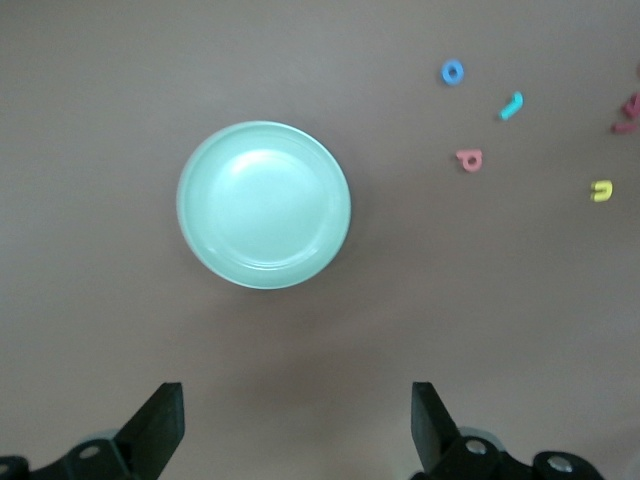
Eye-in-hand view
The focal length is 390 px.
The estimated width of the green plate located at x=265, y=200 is 20 centimeters.
